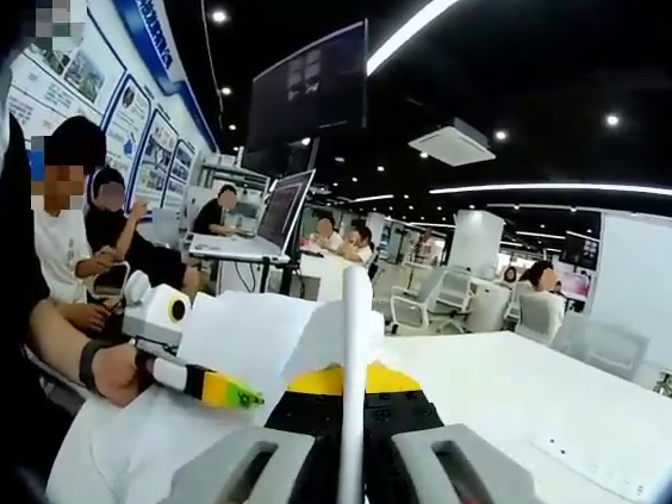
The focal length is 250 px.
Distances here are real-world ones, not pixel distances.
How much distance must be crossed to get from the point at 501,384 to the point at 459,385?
116 mm

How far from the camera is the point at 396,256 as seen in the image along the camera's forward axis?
4989mm

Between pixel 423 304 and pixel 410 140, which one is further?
pixel 410 140

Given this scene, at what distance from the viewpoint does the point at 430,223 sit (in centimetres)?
494.2

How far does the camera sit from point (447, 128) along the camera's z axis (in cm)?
249.1

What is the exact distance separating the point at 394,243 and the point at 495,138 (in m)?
2.87

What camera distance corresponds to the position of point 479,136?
8.531ft

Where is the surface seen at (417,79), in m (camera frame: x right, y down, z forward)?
(0.874, -1.943, 2.211)

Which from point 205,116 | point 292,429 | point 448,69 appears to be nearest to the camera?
point 292,429

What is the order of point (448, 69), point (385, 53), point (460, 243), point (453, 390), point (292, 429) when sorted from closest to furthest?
1. point (292, 429)
2. point (453, 390)
3. point (385, 53)
4. point (448, 69)
5. point (460, 243)

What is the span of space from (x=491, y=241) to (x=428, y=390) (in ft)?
17.73

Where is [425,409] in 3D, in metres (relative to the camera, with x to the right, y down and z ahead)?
(0.030, 0.053, 0.069)

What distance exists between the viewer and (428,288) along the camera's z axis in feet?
7.46

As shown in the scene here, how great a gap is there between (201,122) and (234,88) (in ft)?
2.71

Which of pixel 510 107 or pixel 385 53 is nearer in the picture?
pixel 385 53

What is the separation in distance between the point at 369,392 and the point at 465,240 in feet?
17.67

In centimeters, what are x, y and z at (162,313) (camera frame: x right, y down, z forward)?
(-17.8, 6.2, 20.6)

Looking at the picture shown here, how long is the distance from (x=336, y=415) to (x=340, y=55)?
77.4 centimetres

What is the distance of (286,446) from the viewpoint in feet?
0.17

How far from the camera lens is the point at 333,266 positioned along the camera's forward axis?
205.1cm

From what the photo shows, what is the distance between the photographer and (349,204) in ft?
16.99

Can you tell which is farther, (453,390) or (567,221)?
(567,221)

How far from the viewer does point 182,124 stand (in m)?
2.63
